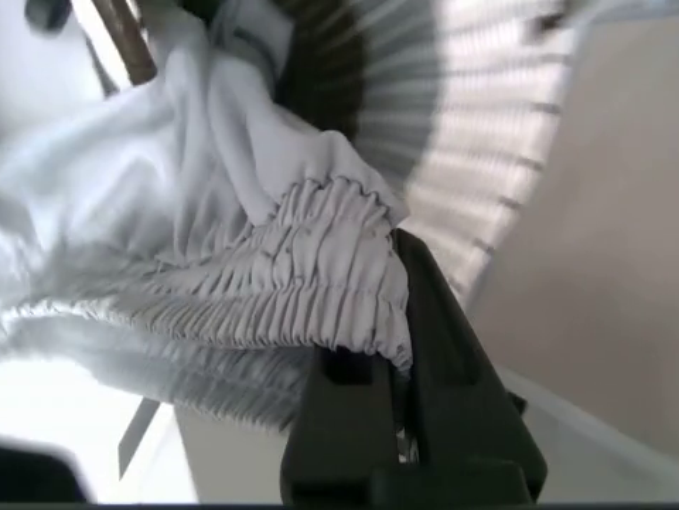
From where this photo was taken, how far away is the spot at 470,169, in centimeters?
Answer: 41.5 cm
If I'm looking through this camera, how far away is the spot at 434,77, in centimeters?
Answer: 46.5 cm
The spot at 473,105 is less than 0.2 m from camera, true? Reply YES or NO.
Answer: NO
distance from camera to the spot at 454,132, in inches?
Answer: 17.4 in
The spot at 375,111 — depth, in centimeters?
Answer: 55.8 cm
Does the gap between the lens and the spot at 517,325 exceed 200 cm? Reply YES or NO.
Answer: NO
